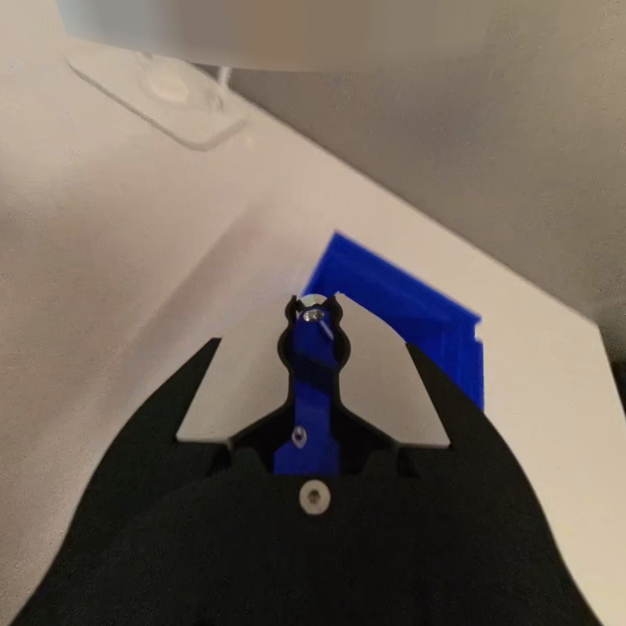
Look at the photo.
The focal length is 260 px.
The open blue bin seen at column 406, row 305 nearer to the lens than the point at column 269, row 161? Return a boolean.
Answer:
true
